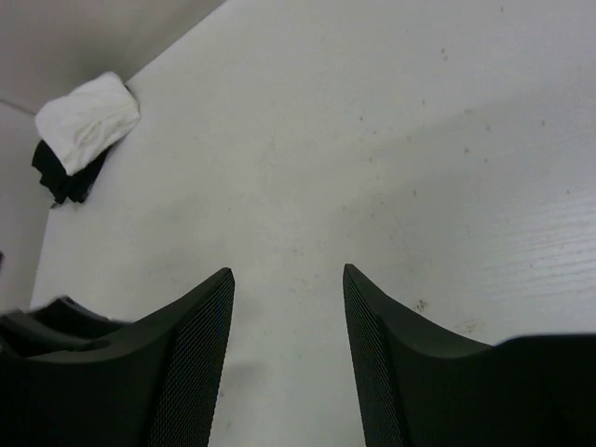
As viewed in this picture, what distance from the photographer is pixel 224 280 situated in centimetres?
13.3

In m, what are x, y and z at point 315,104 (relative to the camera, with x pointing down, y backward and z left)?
(-0.114, -0.343, -0.015)

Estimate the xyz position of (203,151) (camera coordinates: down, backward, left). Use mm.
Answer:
(-90, -436, 114)

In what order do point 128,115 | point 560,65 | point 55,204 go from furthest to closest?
point 55,204 > point 128,115 > point 560,65

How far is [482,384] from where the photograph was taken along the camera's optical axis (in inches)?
1.65

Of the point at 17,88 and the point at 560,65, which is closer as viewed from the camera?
the point at 560,65

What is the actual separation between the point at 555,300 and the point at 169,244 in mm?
375

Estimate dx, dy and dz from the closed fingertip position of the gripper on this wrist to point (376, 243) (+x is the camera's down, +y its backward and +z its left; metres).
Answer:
(-0.007, -0.121, -0.062)

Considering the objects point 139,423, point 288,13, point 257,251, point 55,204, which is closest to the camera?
point 139,423

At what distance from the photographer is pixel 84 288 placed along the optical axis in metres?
0.542

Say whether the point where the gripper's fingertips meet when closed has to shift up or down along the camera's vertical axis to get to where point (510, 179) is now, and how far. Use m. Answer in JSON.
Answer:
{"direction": "up", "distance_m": 0.049}

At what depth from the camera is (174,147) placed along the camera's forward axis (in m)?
0.479

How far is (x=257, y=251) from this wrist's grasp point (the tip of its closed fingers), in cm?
19.5

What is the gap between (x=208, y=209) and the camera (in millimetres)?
404

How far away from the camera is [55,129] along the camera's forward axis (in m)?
0.583

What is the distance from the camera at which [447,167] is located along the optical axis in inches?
9.90

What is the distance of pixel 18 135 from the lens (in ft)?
2.517

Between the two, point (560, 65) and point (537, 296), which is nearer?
point (537, 296)

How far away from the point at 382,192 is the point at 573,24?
155 mm

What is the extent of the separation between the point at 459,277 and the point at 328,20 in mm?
280

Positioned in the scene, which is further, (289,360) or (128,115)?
(128,115)

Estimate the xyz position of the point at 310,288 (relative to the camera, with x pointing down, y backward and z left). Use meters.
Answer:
(0.049, -0.296, -0.009)

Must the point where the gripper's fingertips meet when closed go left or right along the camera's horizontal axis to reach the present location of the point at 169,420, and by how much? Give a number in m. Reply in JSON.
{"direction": "left", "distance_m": 0.023}

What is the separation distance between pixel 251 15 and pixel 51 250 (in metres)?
0.540

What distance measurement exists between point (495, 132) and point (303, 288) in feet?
0.588

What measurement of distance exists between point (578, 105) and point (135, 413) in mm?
265

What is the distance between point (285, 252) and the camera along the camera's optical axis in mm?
321
